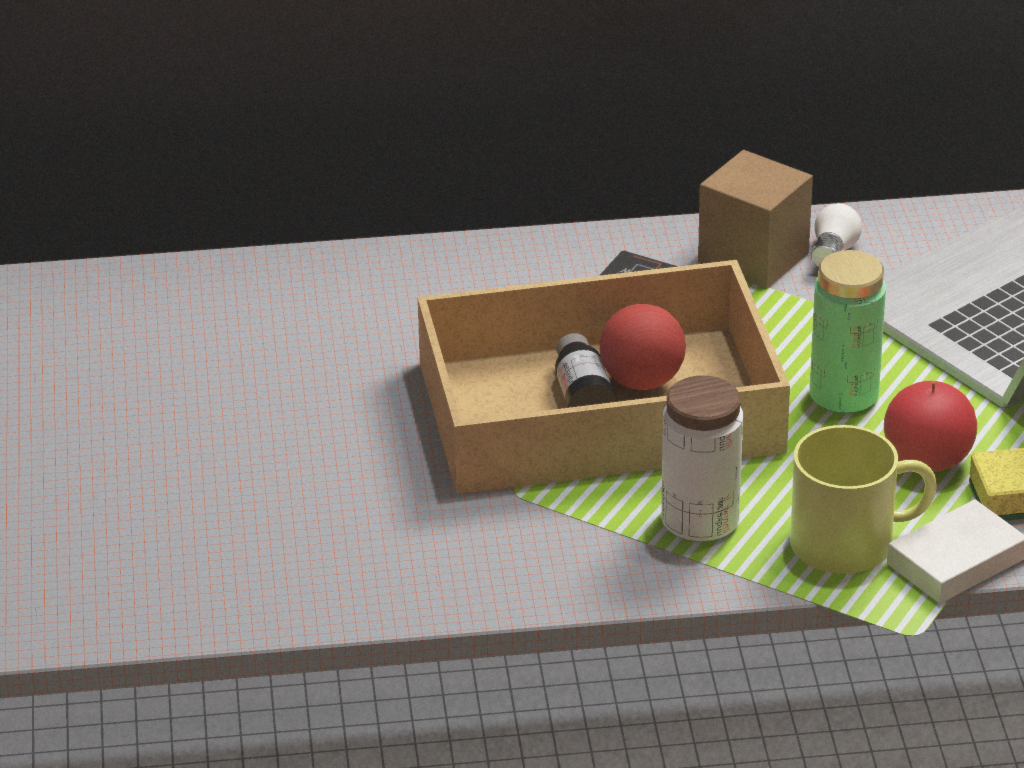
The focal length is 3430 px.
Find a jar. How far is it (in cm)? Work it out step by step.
Position in the image: (701, 458)
Opposite edges: (699, 541), (704, 375)
Span in pixels = sqrt((704 - 699)^2 + (541 - 375)^2) = 166 px
True span: about 14.6 cm
Depth = focal length * true span / span in pixels = 3430 * 14.6 / 166 = 301.7 cm
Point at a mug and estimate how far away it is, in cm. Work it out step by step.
Position in the image: (849, 498)
Opposite edges: (860, 571), (866, 429)
Span in pixels = sqrt((866 - 860)^2 + (571 - 429)^2) = 142 px
True span: about 12.2 cm
Depth = focal length * true span / span in pixels = 3430 * 12.2 / 142 = 294.7 cm
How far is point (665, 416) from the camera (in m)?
2.91
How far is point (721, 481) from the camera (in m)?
2.92
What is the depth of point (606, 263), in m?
3.31
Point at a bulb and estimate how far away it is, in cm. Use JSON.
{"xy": [835, 231], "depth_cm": 328.4}
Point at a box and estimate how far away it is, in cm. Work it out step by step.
Position in the image: (956, 551)
Opposite edges: (905, 577), (1009, 524)
Span in pixels = sqrt((1009 - 905)^2 + (577 - 524)^2) = 117 px
True span: about 10.5 cm
Depth = focal length * true span / span in pixels = 3430 * 10.5 / 117 = 307.8 cm
